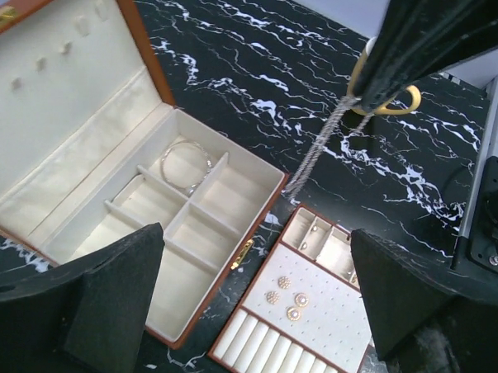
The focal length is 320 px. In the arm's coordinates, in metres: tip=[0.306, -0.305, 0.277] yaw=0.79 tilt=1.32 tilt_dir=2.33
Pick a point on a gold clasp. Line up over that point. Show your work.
Gold clasp: at (249, 244)
Spot straight below the gripper: (226, 306)
Offset right in the picture ≈ 0.018 m
Offset up in the picture ≈ 0.060 m
Picture right, in the arm's axes = (cos(yaw), sin(yaw)) = (cos(0.79), sin(0.79)) = (0.704, 0.710)
Picture up, in the arm's axes = (-sin(yaw), cos(yaw)) = (-0.710, 0.704)
Move = offset right × picture right + offset up × picture up = 0.018 × (0.704, 0.710) + 0.060 × (-0.710, 0.704) = (-0.030, 0.055) m
Target = tip + move = (0.306, -0.305) + (-0.030, 0.055) = (0.276, -0.250) m
Length of the move = √((-0.030)² + 0.055²) = 0.063 m
Lined up already (within 0.02 m)? 0.063 ≥ 0.02, so no
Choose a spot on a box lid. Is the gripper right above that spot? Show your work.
Box lid: at (82, 79)
Spot straight below the gripper: (226, 306)
Offset right in the picture ≈ -0.159 m
Offset up in the picture ≈ 0.185 m
Picture right, in the arm's axes = (cos(yaw), sin(yaw)) = (cos(0.79), sin(0.79)) = (0.704, 0.710)
Picture up, in the arm's axes = (-sin(yaw), cos(yaw)) = (-0.710, 0.704)
Move = offset right × picture right + offset up × picture up = -0.159 × (0.704, 0.710) + 0.185 × (-0.710, 0.704) = (-0.243, 0.017) m
Target = tip + move = (0.306, -0.305) + (-0.243, 0.017) = (0.063, -0.288) m
Length of the move = √((-0.243)² + 0.017²) = 0.244 m
Lined up (within 0.02 m)? 0.244 ≥ 0.02, so no
